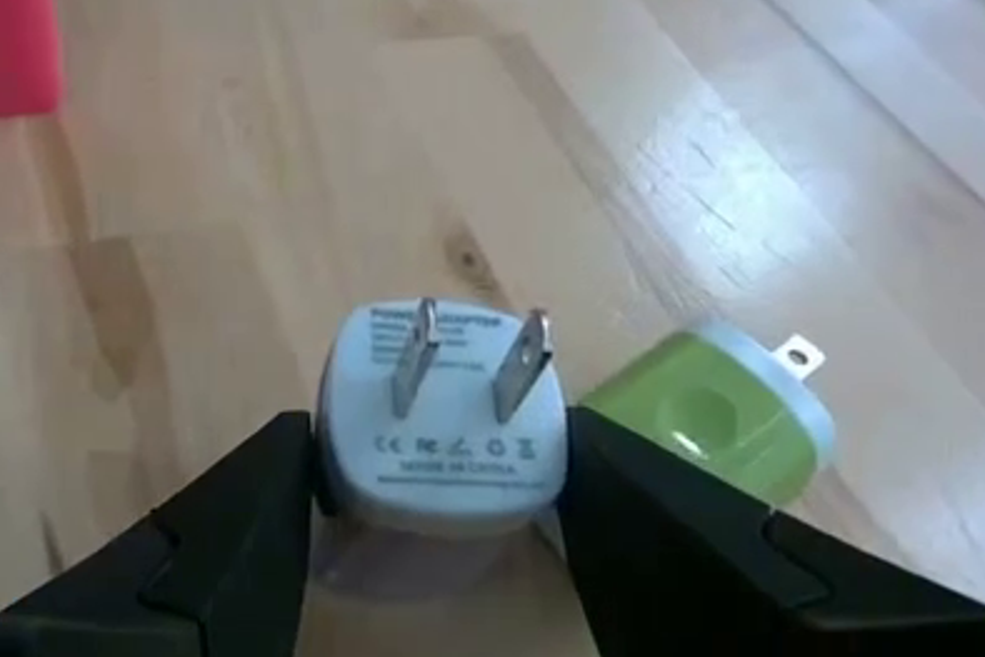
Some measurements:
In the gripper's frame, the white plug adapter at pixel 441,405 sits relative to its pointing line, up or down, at 12 millimetres up.
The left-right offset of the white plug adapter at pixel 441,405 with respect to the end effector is 3 millimetres left.
